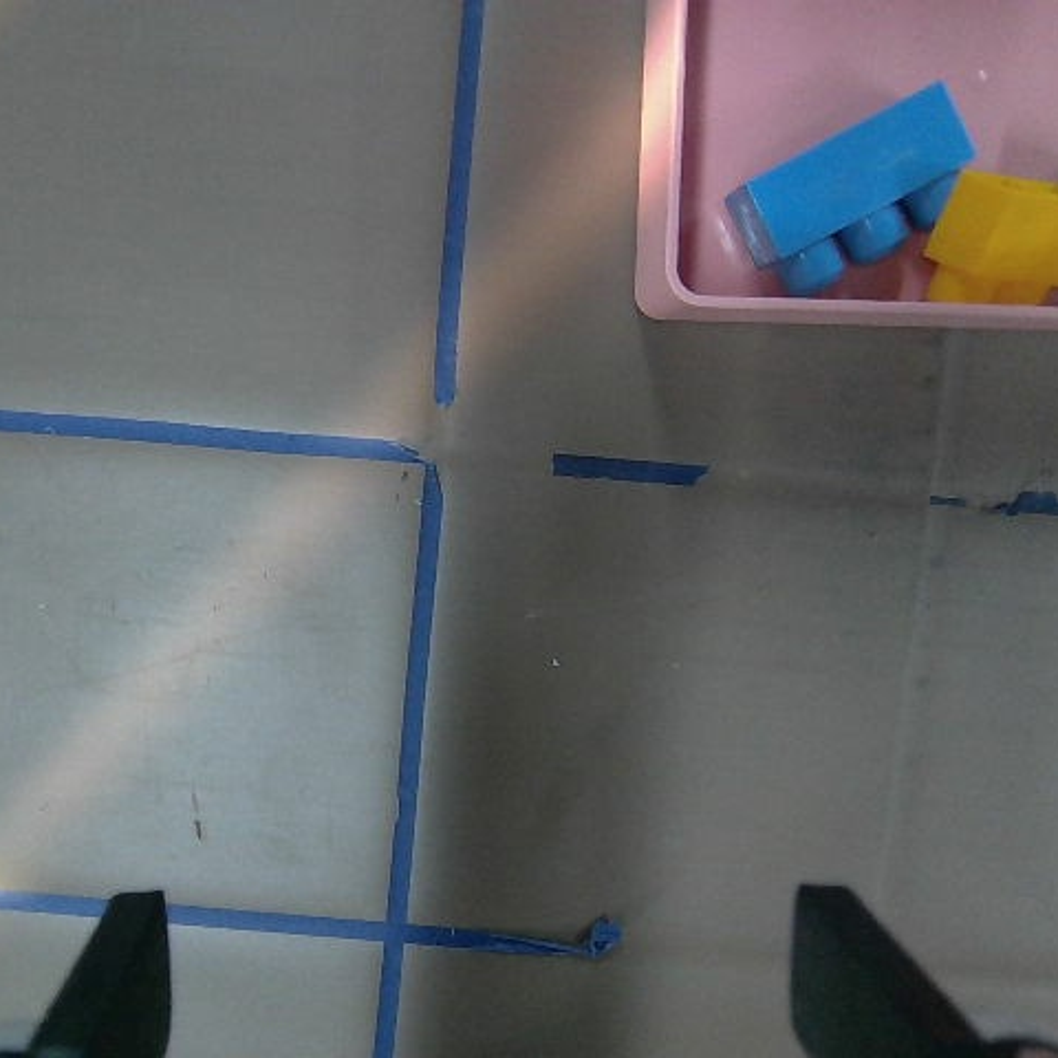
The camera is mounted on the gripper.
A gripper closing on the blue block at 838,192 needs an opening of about 5.7 cm.
